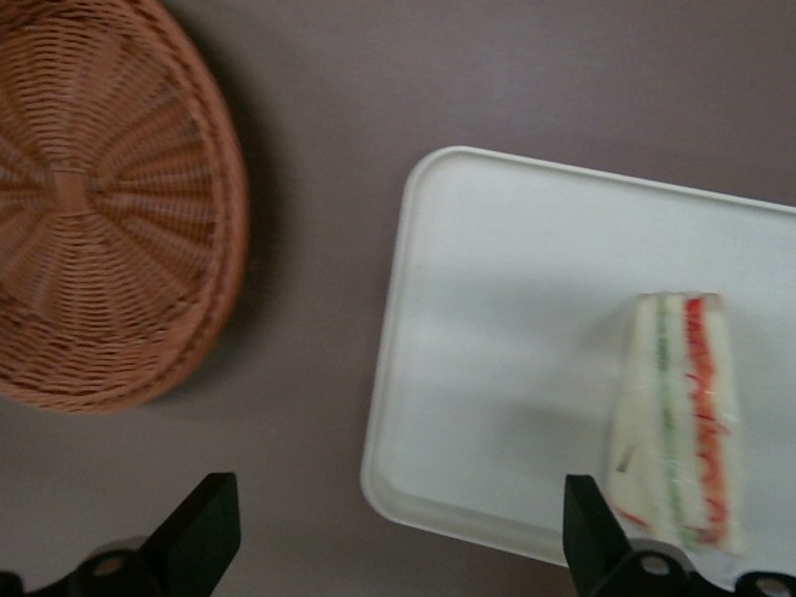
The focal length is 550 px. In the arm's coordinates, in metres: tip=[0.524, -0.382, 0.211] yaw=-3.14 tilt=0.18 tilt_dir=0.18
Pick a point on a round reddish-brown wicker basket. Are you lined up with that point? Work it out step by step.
Round reddish-brown wicker basket: pixel (118, 183)
Going straight down, the gripper lands at: (480, 322)
Gap right in the picture ≈ -0.245 m
Gap up in the picture ≈ 0.092 m
Picture right, in the arm's axes = (cos(yaw), sin(yaw)) = (cos(-3.14), sin(-3.14)) = (-1.000, -0.002)
Picture up, in the arm's axes = (-sin(yaw), cos(yaw)) = (0.002, -1.000)
Move = gap right × picture right + gap up × picture up = -0.245 × (-1.000, -0.002) + 0.092 × (0.002, -1.000) = (0.245, -0.092) m
Target = tip + move = (0.524, -0.382) + (0.245, -0.092) = (0.769, -0.474) m
Distance to move = √(0.245² + (-0.092)²) = 0.262 m
Lined up (within 0.02 m)? 0.262 ≥ 0.02, so no
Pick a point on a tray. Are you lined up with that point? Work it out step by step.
Tray: pixel (526, 257)
Going straight down, the gripper lands at: (480, 322)
Gap right in the picture ≈ 0.029 m
Gap up in the picture ≈ 0.044 m
Picture right, in the arm's axes = (cos(yaw), sin(yaw)) = (cos(-3.14), sin(-3.14)) = (-1.000, -0.002)
Picture up, in the arm's axes = (-sin(yaw), cos(yaw)) = (0.002, -1.000)
Move = gap right × picture right + gap up × picture up = 0.029 × (-1.000, -0.002) + 0.044 × (0.002, -1.000) = (-0.029, -0.044) m
Target = tip + move = (0.524, -0.382) + (-0.029, -0.044) = (0.495, -0.426) m
Distance to move = √((-0.029)² + (-0.044)²) = 0.053 m
Lined up (within 0.02 m)? 0.053 ≥ 0.02, so no
